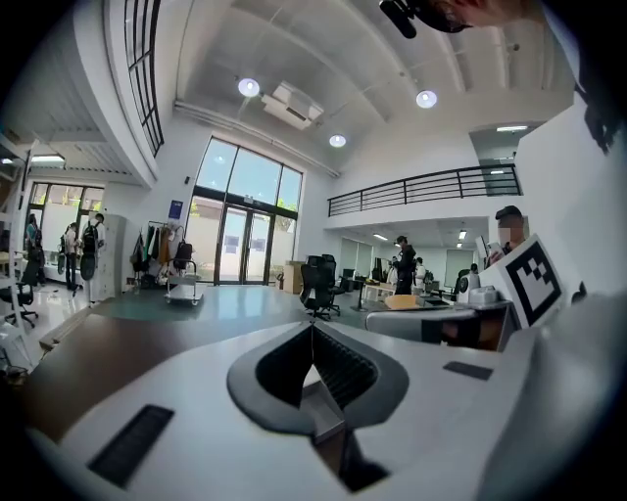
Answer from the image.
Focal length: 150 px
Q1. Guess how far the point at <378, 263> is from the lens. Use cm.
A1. 798 centimetres

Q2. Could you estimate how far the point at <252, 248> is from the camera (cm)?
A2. 469 centimetres

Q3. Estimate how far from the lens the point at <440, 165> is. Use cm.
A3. 310 centimetres

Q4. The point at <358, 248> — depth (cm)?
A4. 778 centimetres

